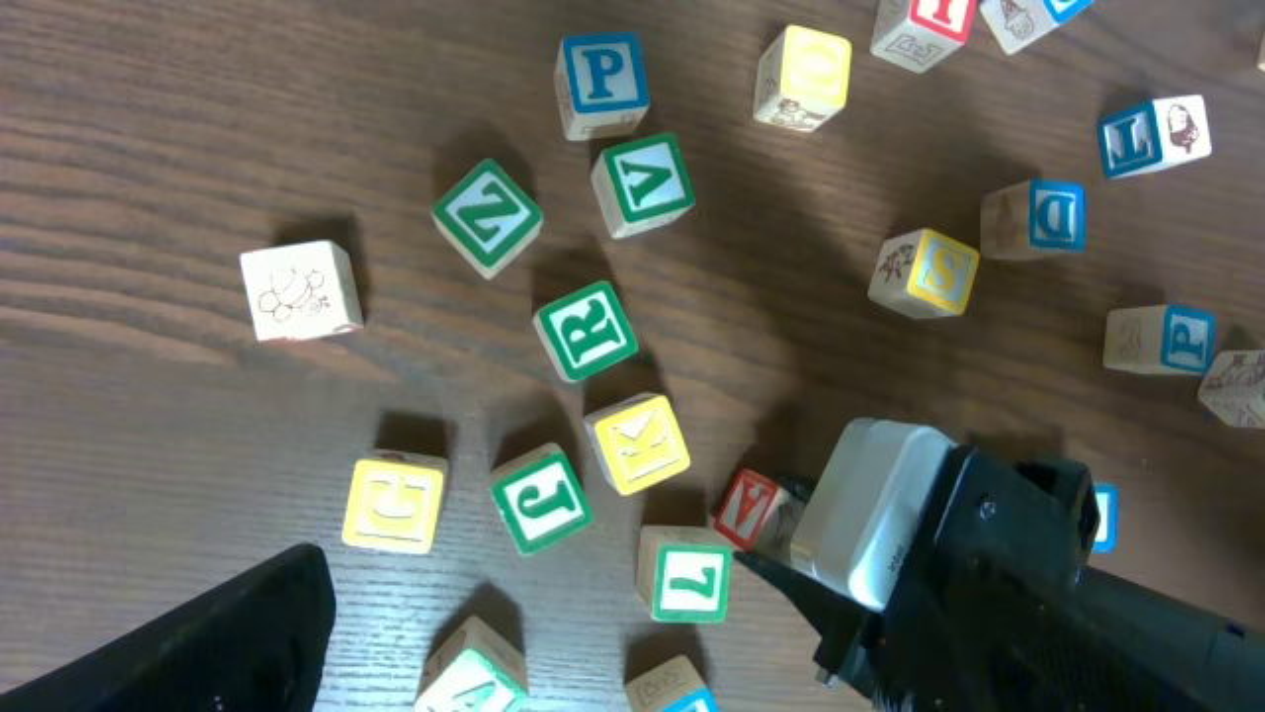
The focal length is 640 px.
A tray lid slides in from the camera's right side. Which is hidden first: the green-framed cube at pixel (x=489, y=218) or the dog cube at pixel (x=297, y=275)? the green-framed cube
In a horizontally flipped copy of this image, which side of the green-framed cube at pixel (x=489, y=218) would the dog cube at pixel (x=297, y=275) be on, left or right? right
If you scatter-plot the objects' pixel coordinates on matplotlib's default y-up axes without inverting them, which of the green-framed cube at pixel (x=489, y=218) or the green-lettered block at pixel (x=538, y=495) is plotted higher? the green-lettered block
